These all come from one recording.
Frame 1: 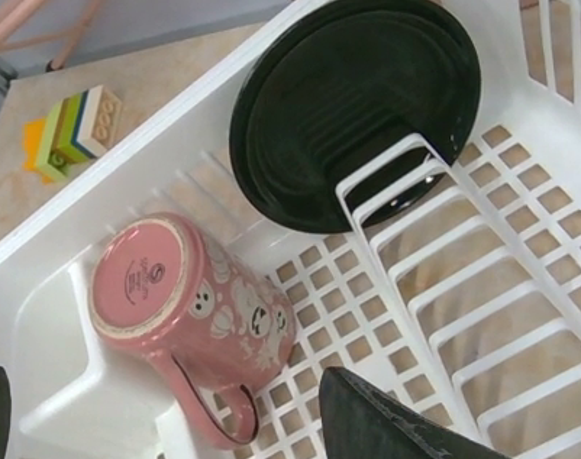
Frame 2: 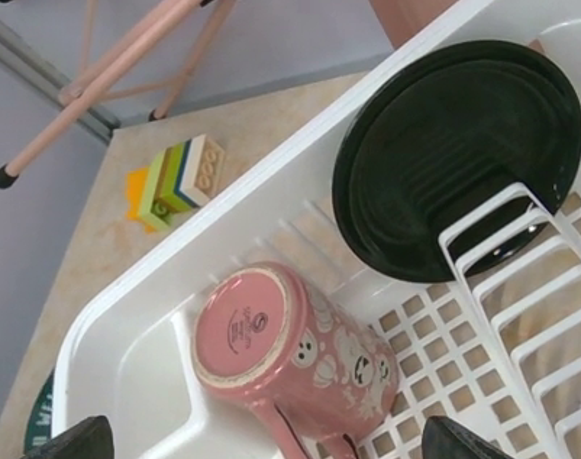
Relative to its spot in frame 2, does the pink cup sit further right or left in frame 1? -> left
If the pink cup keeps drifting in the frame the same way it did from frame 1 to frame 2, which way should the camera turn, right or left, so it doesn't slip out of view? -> right
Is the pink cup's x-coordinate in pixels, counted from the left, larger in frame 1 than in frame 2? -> no
